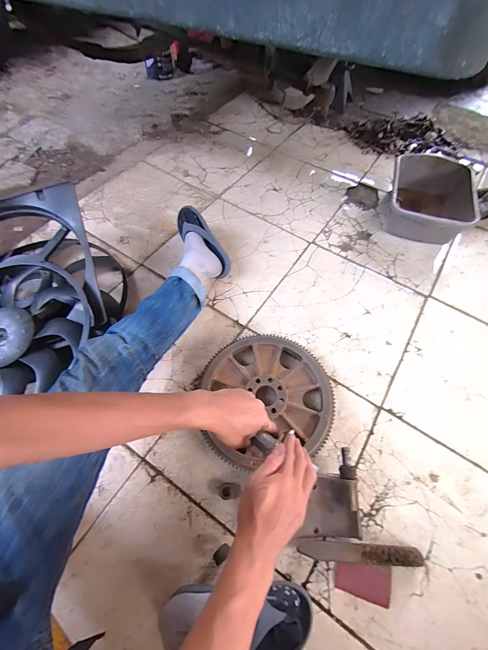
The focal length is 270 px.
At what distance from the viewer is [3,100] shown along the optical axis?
1276 millimetres

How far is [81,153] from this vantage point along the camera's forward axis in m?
1.158

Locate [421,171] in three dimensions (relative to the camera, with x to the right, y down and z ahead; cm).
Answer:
(64.3, -55.5, 95.8)

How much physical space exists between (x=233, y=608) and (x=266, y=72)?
0.924 m

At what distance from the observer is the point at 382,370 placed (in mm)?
704

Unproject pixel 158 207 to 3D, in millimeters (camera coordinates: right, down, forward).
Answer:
(-316, -439, 1016)

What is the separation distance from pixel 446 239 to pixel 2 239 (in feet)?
4.744

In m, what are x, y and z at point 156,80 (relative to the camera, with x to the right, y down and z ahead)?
(-0.457, -1.291, 1.441)

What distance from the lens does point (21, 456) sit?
0.269 meters

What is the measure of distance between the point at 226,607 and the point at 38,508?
26.9cm

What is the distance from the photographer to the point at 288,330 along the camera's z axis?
0.771 m

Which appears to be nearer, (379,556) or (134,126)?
(379,556)

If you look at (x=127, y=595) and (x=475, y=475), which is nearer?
(x=127, y=595)

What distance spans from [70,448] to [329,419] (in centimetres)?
50.3

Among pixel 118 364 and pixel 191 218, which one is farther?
pixel 191 218

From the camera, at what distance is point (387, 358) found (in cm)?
72.1

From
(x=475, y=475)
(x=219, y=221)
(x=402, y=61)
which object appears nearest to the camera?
(x=402, y=61)

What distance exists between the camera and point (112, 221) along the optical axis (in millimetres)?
967

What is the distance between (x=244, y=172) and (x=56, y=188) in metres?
0.692

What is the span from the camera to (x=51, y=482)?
0.376 metres

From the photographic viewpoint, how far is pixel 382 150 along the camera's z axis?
1131 millimetres

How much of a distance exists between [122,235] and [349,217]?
0.816 meters

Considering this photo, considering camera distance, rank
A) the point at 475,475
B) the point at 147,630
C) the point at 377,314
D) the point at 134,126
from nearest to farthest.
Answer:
1. the point at 147,630
2. the point at 475,475
3. the point at 377,314
4. the point at 134,126
